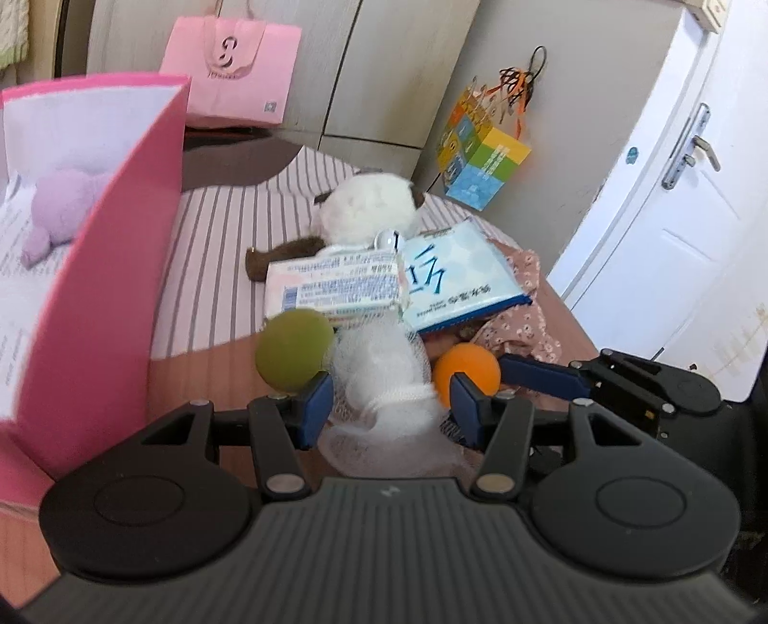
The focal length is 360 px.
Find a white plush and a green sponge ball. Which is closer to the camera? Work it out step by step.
White plush: at (366, 204), depth ≈ 23.5 cm
Green sponge ball: at (294, 341), depth ≈ 16.3 cm
Comparison: 16.3 < 23.5
Closer to the camera: green sponge ball
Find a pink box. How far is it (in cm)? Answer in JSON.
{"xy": [97, 360], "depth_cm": 8.0}
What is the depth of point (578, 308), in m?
0.777
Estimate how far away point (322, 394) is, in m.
0.119
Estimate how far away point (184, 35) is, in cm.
54.5
